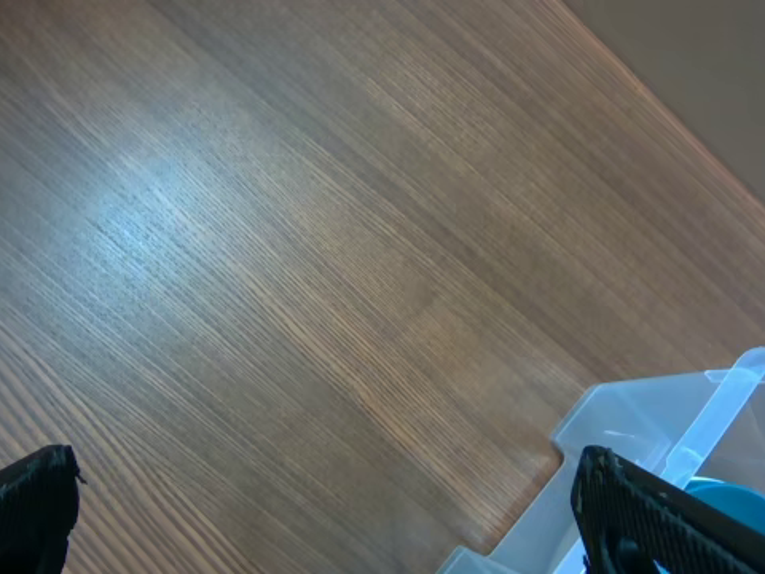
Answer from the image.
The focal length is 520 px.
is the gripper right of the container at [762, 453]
No.
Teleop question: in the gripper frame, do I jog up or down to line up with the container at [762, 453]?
You'd move down.
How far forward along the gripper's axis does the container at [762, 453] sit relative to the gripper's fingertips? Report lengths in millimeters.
Close to 178 mm.
